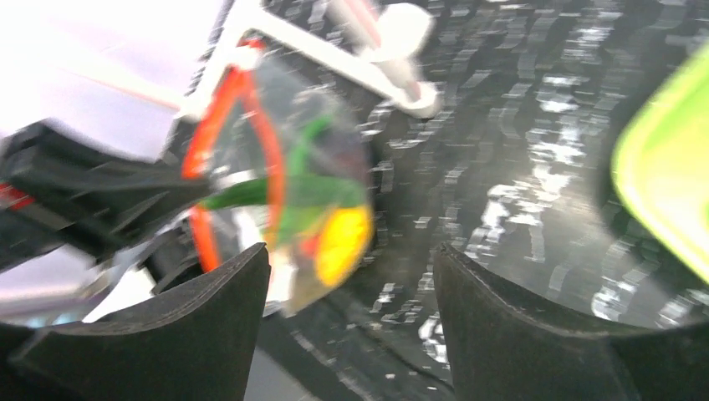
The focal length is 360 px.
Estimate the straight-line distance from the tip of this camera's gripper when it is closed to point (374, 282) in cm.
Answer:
33.1

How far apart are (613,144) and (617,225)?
0.269 ft

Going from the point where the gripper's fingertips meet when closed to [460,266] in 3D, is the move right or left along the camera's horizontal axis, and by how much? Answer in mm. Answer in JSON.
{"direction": "right", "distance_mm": 35}

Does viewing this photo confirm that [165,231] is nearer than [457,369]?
No

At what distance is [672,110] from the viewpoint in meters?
0.30

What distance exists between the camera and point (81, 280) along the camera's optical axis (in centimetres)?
72.9

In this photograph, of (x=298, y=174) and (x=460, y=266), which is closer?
(x=460, y=266)

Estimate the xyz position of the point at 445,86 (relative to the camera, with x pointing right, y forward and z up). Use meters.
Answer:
(0.113, 0.452, 0.147)

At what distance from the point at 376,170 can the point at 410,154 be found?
50 millimetres

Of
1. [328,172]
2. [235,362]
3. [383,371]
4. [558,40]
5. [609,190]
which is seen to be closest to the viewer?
[235,362]

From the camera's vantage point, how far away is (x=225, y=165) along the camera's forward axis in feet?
0.97

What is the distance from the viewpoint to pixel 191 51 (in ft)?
2.19

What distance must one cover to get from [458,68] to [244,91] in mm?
289

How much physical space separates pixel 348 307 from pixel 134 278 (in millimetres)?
272

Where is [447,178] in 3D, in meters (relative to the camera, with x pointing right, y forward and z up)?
(0.112, 0.439, 0.031)

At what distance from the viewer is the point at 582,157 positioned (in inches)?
14.90

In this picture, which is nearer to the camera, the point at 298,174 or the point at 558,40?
the point at 298,174

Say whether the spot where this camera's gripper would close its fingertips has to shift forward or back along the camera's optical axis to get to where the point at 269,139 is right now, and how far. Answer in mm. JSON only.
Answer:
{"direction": "forward", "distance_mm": 114}

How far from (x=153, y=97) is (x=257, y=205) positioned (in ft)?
1.15

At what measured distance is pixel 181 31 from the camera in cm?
63.7

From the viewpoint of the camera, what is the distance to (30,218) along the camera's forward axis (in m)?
0.24

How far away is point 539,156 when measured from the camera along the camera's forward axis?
39.7 cm

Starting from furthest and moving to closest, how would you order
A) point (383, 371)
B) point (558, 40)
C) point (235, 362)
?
point (383, 371), point (558, 40), point (235, 362)

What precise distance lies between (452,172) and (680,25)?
0.847ft

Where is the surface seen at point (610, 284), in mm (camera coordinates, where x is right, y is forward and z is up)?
(254, 356, -80)

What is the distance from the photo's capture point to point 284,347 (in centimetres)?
51.9

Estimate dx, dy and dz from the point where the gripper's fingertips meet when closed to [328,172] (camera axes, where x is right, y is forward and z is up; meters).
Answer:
(-0.022, 0.181, 0.048)
